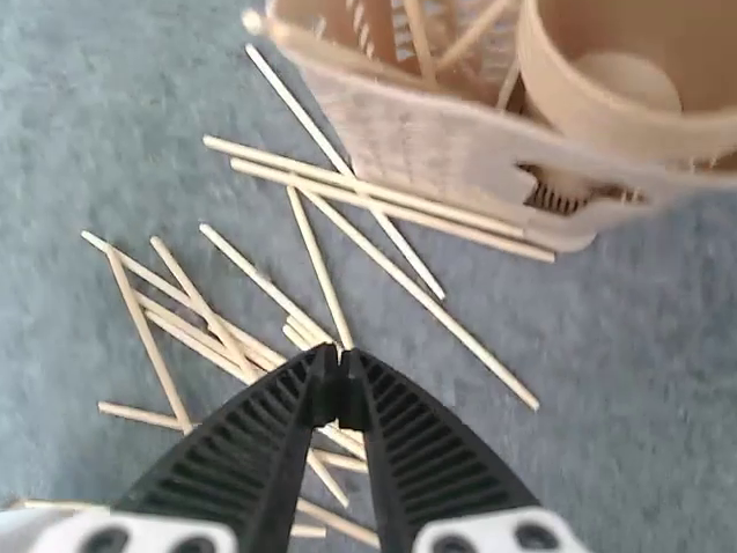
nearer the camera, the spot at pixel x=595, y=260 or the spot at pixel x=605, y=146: the spot at pixel x=605, y=146
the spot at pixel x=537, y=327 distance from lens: 28.7 centimeters
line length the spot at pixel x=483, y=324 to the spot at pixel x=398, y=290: 5.1 centimeters
